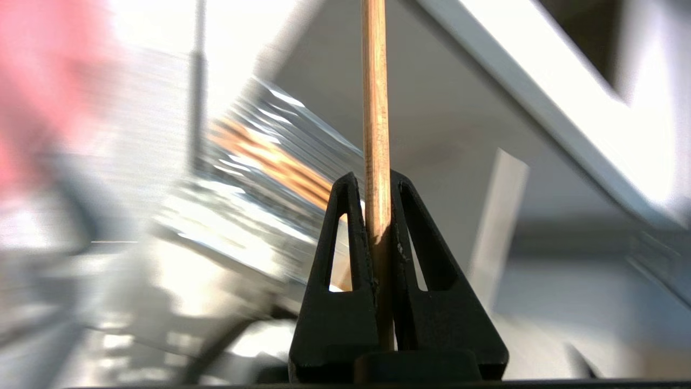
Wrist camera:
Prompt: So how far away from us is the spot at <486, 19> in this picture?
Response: Approximately 379 mm

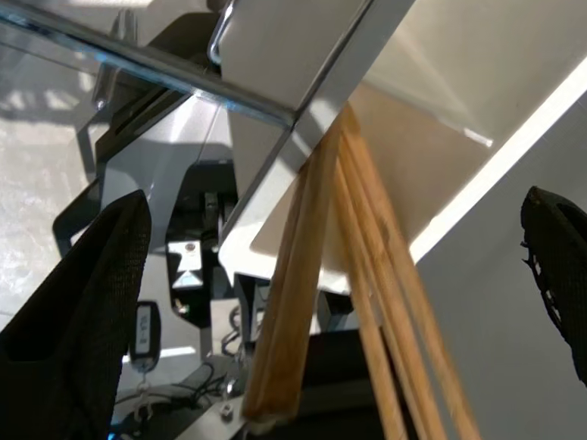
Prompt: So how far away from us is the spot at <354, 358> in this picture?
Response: Approximately 464 mm

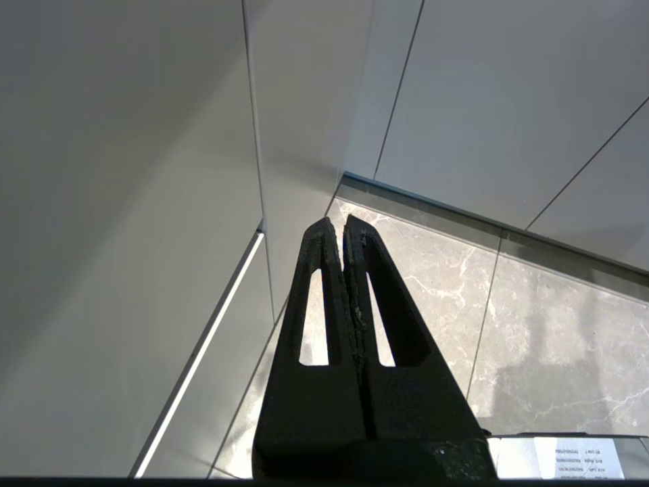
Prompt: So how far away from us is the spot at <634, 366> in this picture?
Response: Approximately 881 mm

